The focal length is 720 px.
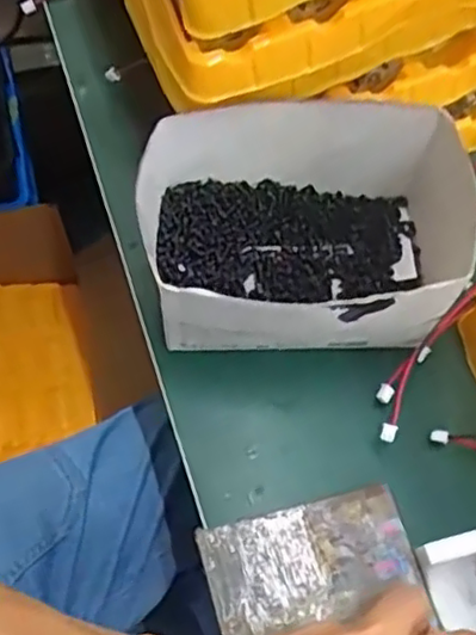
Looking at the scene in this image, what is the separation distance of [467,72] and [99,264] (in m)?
0.72

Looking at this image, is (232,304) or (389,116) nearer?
(232,304)

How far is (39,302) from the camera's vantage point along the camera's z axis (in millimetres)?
1051

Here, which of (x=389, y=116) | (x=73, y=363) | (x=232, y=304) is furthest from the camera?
(x=73, y=363)

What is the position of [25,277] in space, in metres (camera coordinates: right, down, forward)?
(-0.311, -0.058, 1.044)

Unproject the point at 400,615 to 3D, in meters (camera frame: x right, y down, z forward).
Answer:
(0.063, 0.115, 0.272)

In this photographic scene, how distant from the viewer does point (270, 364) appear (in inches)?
15.39

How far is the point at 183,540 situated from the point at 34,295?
654 mm

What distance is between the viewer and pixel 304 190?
0.42 meters

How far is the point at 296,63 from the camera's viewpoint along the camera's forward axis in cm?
34.6

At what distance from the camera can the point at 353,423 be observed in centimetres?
38.2

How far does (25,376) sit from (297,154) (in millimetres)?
679

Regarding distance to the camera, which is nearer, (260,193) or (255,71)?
(255,71)

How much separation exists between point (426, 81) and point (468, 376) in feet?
0.52

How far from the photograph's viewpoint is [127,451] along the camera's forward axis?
1.639 feet

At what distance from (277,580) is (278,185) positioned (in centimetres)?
21.4

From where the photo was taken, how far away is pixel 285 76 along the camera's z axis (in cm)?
35.0

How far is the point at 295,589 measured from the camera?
1.091 ft

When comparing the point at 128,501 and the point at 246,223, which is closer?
the point at 246,223

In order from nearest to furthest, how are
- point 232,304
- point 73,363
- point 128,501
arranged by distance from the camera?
point 232,304 → point 128,501 → point 73,363

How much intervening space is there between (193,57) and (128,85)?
12.2cm

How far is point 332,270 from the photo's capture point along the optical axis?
40.1 centimetres

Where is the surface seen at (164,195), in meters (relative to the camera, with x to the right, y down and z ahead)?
(-0.041, -0.066, 0.398)
